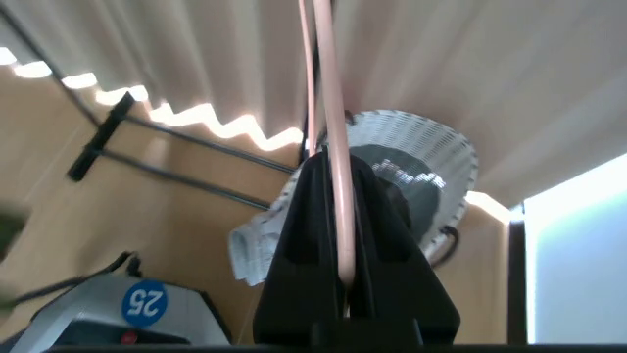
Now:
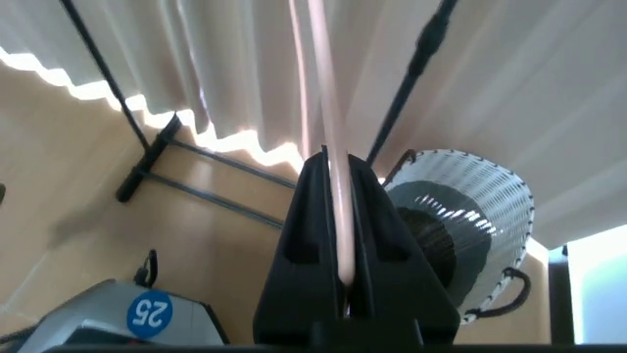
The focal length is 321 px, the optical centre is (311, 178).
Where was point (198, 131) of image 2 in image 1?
[153, 107]
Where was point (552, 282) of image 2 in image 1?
[511, 241]
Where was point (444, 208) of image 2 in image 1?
[398, 172]
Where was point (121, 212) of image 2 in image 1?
[75, 191]
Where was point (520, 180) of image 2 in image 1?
[465, 139]
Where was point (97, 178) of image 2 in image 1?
[49, 159]
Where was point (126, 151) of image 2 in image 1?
[78, 129]
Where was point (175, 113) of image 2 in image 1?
[127, 89]
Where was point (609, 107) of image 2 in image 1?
[549, 58]
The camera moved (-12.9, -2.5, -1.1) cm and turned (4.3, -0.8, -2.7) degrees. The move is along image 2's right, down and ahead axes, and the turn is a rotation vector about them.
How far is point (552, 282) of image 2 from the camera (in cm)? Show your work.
Match in image 1: (511, 241)
Lens distortion: small
With the camera's turn undone = (511, 241) rotated by (-4.3, 0.8, 2.7) degrees = (517, 277)
Disparity in x = 517 - 552 = -35 px
Pixels from centre = 517 - 311 = 206 px
Depth = (focal length * move right - pixels from centre * move ahead) / disparity = (321 * (-12.9) - 206 * (-1.1)) / (-35) = (-4140.9 - (-226.6)) / (-35) = -3914.3 / (-35) = 111.8 cm
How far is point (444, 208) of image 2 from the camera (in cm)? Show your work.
Match in image 1: (398, 172)
Lens distortion: small
With the camera's turn undone = (398, 172) rotated by (-4.3, 0.8, 2.7) degrees = (403, 200)
Disparity in x = 403 - 444 = -41 px
Pixels from centre = 403 - 311 = 92 px
Depth = (focal length * move right - pixels from centre * move ahead) / disparity = (321 * (-12.9) - 92 * (-1.1)) / (-41) = (-4140.9 - (-101.2)) / (-41) = -4039.7 / (-41) = 98.5 cm
